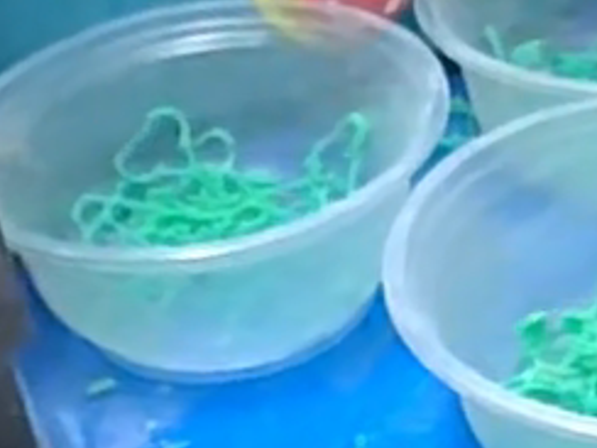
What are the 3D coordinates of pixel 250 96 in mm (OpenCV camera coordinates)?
(-15, -41, 507)

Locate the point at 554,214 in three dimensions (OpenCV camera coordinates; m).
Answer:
(0.070, -0.003, 0.428)

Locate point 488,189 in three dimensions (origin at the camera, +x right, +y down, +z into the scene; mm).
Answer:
(49, -9, 401)

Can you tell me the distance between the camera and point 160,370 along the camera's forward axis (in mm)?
442

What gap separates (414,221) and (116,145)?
0.139 metres

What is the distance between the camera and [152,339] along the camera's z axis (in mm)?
448

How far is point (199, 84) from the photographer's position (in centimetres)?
50.4

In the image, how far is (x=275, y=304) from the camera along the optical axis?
44.0 centimetres

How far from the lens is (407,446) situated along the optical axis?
0.403 meters

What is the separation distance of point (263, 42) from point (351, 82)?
0.032 meters

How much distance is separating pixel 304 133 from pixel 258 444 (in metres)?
0.126

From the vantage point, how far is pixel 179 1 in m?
0.498

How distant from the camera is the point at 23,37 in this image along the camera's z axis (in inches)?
19.06

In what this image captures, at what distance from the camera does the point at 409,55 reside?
0.457 metres

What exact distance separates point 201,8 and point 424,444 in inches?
6.67

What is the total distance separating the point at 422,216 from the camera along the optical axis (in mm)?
385
